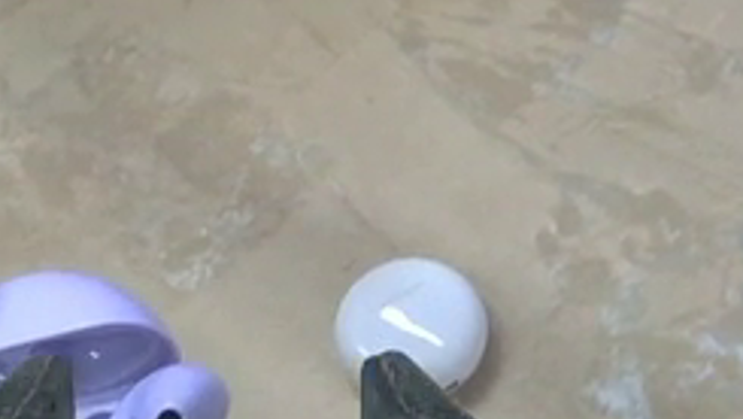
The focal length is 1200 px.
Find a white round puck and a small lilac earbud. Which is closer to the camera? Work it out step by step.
White round puck: pixel (410, 308), depth ≈ 38.3 cm
Small lilac earbud: pixel (168, 417), depth ≈ 17.0 cm
Comparison: 17.0 < 38.3
Closer to the camera: small lilac earbud
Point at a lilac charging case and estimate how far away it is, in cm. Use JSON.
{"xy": [74, 317], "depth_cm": 17.8}
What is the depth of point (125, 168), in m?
0.480
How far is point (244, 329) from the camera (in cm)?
42.3
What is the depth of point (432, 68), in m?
0.458
